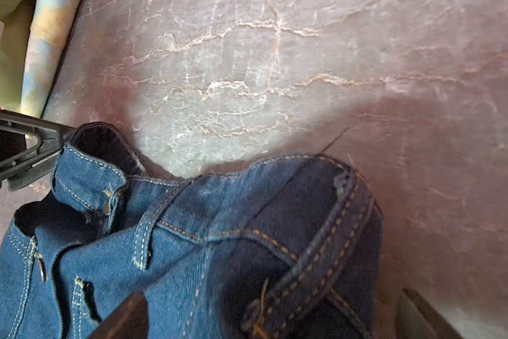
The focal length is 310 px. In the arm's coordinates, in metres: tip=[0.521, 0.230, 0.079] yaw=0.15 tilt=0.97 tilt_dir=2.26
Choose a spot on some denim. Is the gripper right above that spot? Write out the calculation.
Denim: at (246, 252)
Where the gripper would land: (268, 312)
Error right in the picture: about -0.005 m
Error up in the picture: about 0.017 m
Picture right, in the arm's axes = (cos(yaw), sin(yaw)) = (cos(0.15), sin(0.15)) = (0.989, 0.149)
Picture up, in the arm's axes = (-sin(yaw), cos(yaw)) = (-0.149, 0.989)
Move = error right * picture right + error up * picture up = -0.005 * (0.989, 0.149) + 0.017 * (-0.149, 0.989) = (-0.007, 0.016) m
Goal = tip + move = (0.521, 0.230) + (-0.007, 0.016) = (0.514, 0.246) m
Length of the move = sqrt((-0.007)^2 + 0.016^2) = 0.017 m
Lined up (within 0.02 m)? 0.017 < 0.02, so yes
